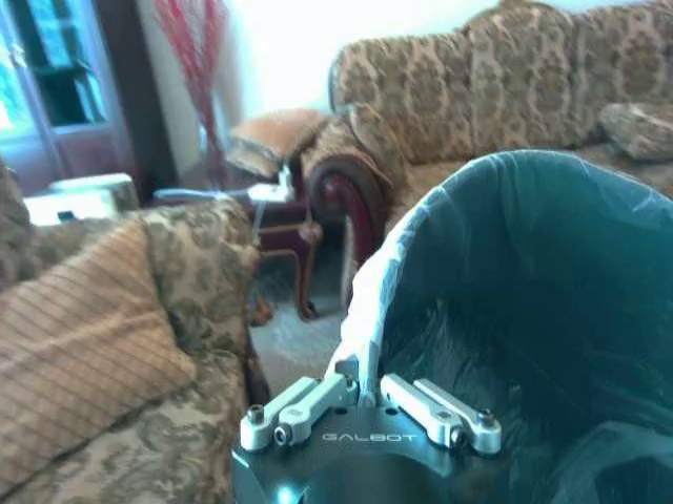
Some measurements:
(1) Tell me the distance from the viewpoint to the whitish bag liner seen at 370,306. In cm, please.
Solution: 16
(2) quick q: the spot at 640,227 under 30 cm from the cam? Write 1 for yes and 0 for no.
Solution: 1
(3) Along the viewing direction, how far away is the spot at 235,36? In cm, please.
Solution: 208
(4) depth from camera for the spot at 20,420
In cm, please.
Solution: 68
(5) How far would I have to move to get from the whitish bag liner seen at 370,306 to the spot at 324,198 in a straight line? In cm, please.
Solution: 127
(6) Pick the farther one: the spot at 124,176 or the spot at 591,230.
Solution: spot at 124,176
